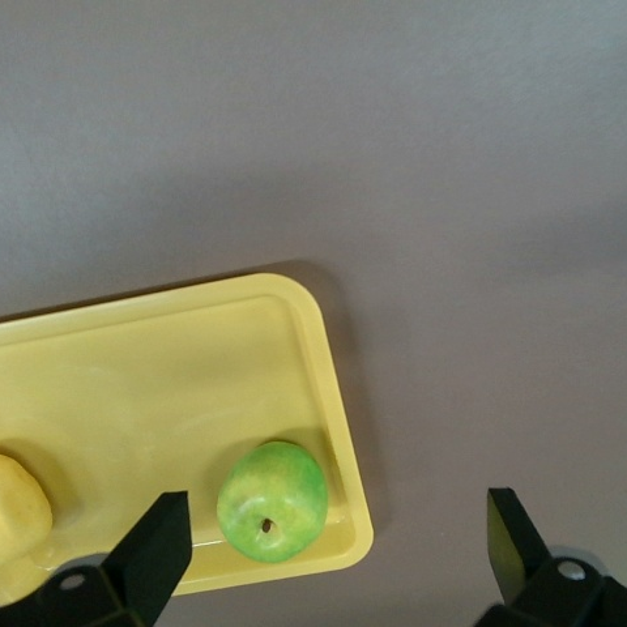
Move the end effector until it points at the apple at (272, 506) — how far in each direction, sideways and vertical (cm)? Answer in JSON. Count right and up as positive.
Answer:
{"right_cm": -5.6, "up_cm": -9.0}
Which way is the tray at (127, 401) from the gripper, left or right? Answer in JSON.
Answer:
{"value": "left"}
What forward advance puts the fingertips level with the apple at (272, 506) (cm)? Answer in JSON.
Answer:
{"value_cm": 17.0}
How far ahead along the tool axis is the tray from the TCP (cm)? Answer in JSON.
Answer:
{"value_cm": 22.6}
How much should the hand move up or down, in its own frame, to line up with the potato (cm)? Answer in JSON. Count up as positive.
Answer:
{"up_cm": -11.7}
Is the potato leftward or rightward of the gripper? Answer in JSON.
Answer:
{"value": "left"}
